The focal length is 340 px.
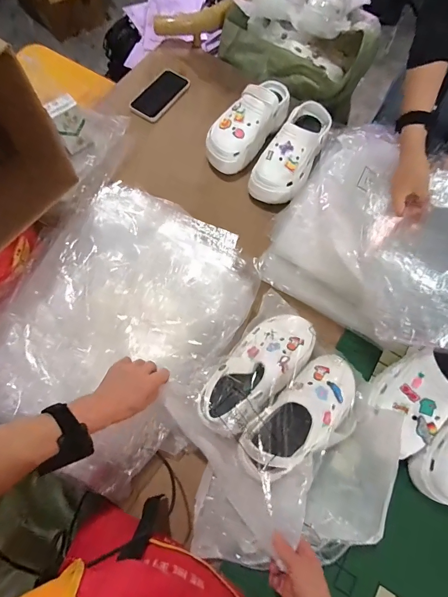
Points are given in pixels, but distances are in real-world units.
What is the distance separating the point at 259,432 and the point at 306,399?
9.0 cm

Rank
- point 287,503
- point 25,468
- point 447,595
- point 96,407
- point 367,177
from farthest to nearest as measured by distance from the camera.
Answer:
point 367,177
point 447,595
point 287,503
point 96,407
point 25,468

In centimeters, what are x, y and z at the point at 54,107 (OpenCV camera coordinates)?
(-34.8, -39.1, 69.7)

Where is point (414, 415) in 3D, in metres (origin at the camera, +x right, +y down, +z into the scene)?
(0.309, 0.189, 0.551)

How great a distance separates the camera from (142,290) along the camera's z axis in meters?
0.590

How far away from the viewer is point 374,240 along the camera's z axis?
0.675m

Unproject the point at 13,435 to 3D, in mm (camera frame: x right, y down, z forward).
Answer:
(-220, 144, 356)

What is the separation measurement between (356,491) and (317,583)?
6.08 inches

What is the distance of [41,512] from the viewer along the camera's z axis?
0.646 metres

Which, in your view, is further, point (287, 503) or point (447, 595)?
point (447, 595)

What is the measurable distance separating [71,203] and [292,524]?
738mm

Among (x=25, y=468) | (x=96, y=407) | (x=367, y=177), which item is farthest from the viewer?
(x=367, y=177)

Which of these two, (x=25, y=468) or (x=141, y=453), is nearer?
(x=25, y=468)

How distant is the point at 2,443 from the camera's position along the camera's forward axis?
344 mm

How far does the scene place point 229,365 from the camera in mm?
589

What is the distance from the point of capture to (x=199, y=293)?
594 mm

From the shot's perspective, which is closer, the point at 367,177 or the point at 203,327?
the point at 203,327

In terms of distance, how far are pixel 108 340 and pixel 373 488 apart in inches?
18.82

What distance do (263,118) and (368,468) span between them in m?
0.705

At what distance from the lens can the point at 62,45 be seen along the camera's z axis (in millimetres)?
1878

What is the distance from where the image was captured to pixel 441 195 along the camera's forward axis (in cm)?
70.3

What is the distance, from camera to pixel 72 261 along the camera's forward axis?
1.827 ft

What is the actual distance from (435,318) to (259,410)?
339 mm
